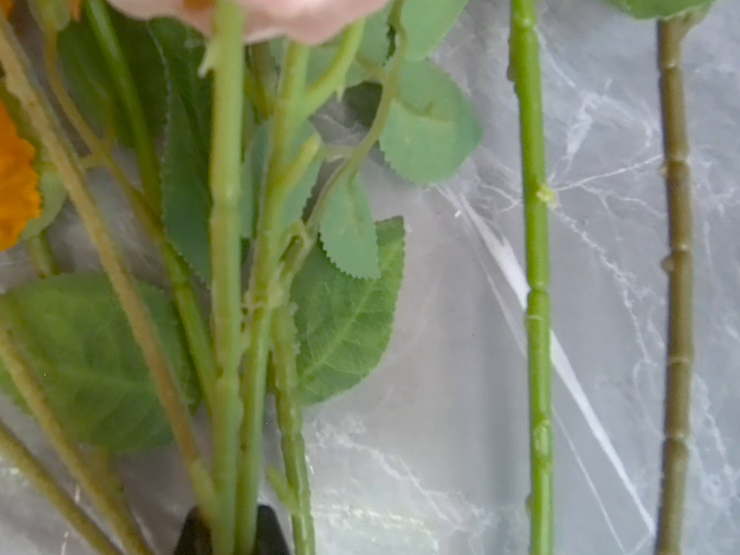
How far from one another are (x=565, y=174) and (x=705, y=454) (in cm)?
8.7

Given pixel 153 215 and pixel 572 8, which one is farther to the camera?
pixel 572 8

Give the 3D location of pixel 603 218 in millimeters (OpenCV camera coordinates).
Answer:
(62, -16, 163)

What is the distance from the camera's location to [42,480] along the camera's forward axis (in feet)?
0.321

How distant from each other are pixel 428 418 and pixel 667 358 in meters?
0.076

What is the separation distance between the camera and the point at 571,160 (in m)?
0.158

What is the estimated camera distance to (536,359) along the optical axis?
153 millimetres

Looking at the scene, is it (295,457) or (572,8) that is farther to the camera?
(572,8)

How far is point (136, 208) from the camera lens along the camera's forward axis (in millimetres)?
105

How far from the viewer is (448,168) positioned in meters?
0.133

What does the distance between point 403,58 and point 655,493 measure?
0.136 m

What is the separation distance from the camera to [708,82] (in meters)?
0.178

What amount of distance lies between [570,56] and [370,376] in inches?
4.01

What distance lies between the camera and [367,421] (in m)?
0.133

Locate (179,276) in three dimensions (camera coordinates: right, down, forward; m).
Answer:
(-0.042, 0.000, 0.101)

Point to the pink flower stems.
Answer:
[226,355]

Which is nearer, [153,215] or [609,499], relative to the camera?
[153,215]

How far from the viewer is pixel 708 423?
17.8cm
